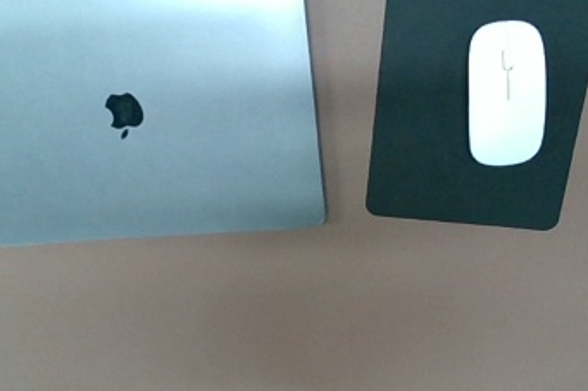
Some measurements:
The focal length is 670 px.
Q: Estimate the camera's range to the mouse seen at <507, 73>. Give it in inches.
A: 19.6in.
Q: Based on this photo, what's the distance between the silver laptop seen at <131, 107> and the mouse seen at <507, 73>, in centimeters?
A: 29.4cm.
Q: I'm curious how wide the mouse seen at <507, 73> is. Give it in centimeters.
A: 5.8cm.
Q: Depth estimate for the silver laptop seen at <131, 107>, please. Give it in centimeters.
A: 53.8cm.
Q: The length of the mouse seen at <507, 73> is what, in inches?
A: 4.4in.
